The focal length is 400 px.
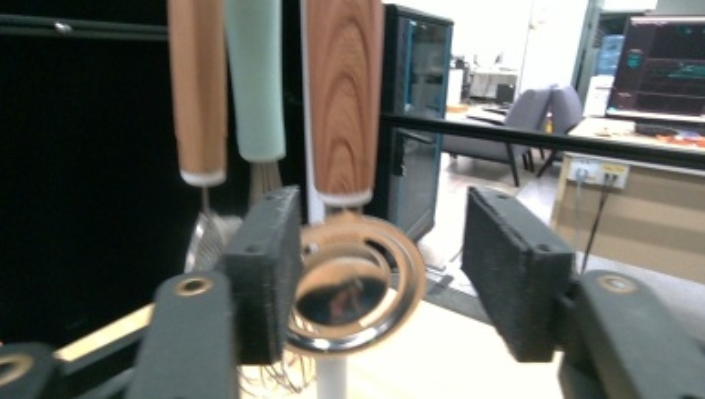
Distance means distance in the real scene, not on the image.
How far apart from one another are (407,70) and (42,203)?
4.086 ft

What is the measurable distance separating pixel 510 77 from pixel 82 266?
4.391 meters

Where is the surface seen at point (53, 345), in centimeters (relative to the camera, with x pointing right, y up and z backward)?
(-83.9, -41.0, -111.4)

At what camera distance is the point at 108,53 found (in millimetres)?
1030

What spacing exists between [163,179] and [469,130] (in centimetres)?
94.2

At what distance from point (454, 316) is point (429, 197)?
1.667 meters

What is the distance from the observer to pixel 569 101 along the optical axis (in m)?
3.192

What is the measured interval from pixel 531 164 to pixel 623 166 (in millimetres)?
2352

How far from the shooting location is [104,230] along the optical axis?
1151 mm

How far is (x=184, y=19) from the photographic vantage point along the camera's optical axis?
12.5cm

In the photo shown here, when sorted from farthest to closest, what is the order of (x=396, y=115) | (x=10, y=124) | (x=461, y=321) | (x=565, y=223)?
(x=565, y=223), (x=396, y=115), (x=10, y=124), (x=461, y=321)

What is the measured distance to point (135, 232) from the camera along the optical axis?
1.224 m

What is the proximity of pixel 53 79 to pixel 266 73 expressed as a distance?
1.055m

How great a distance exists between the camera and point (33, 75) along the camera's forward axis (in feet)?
3.029

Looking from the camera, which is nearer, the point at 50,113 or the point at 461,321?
the point at 461,321

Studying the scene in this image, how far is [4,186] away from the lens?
0.943 metres

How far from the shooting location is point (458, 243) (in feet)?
7.249

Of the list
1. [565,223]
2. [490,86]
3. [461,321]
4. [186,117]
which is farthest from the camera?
[490,86]

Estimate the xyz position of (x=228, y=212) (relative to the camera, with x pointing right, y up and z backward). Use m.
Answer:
(-0.453, -0.047, -1.461)

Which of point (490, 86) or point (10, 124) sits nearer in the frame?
point (10, 124)

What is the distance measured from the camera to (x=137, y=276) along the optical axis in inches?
49.92

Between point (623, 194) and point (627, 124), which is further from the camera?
point (627, 124)

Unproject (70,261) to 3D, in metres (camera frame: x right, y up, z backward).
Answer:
(-0.778, -0.171, -1.095)
